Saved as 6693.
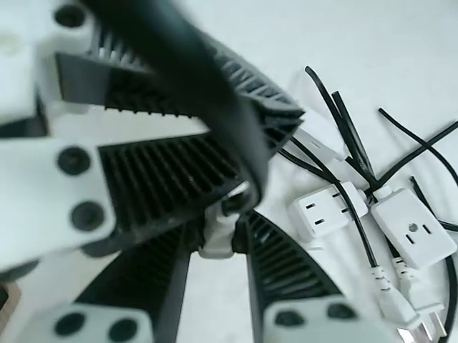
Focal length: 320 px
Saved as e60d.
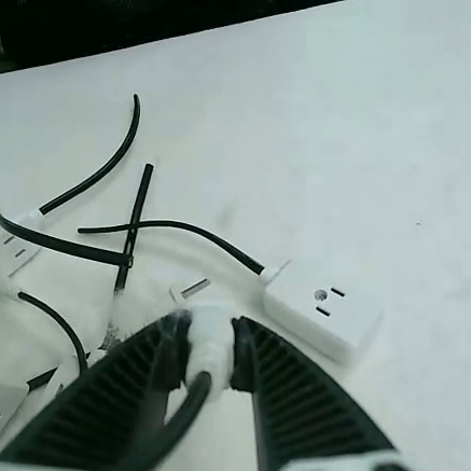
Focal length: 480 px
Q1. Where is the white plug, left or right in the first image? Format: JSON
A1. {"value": "right"}

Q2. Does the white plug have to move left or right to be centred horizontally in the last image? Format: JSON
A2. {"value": "left"}

